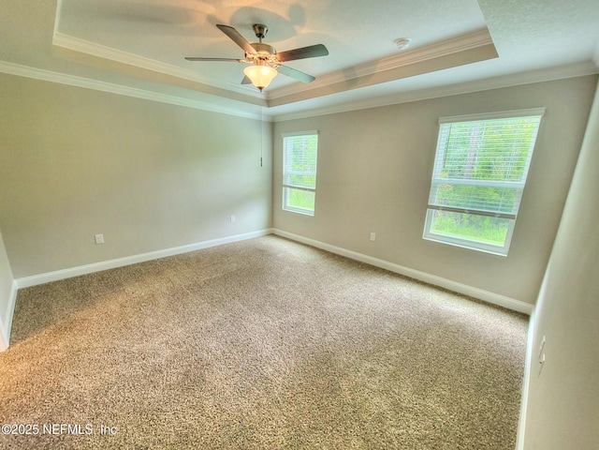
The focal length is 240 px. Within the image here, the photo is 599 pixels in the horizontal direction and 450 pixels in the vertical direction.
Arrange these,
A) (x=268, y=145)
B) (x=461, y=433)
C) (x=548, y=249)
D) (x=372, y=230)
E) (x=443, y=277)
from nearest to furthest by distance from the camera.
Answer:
(x=461, y=433), (x=548, y=249), (x=443, y=277), (x=372, y=230), (x=268, y=145)

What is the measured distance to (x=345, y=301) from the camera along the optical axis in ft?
8.75

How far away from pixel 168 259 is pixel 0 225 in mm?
1699

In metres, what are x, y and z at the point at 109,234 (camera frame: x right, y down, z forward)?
(-2.54, 0.13, 3.24)

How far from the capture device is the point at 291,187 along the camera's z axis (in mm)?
4680

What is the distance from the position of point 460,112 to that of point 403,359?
8.39 ft

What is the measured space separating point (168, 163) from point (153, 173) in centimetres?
26

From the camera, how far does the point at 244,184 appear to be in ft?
14.9

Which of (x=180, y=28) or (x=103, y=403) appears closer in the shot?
(x=103, y=403)

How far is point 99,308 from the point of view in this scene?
239cm

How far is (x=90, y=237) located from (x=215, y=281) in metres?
1.73

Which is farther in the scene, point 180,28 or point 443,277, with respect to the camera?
point 443,277

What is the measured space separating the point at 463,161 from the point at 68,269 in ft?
15.9

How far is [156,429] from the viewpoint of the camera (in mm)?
1329

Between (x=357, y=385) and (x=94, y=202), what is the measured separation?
358 centimetres

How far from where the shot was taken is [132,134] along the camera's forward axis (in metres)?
3.21

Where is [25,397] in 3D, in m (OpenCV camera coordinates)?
(-1.66, 1.05, 1.48)

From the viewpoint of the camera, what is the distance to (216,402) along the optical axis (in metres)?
1.49

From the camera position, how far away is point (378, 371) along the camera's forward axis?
1757mm

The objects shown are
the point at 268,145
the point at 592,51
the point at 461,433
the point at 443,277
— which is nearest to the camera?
the point at 461,433

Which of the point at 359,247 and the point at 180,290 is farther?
the point at 359,247

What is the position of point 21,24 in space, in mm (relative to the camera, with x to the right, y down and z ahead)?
(-1968, -1417, 1722)

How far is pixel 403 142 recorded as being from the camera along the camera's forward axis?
3109mm
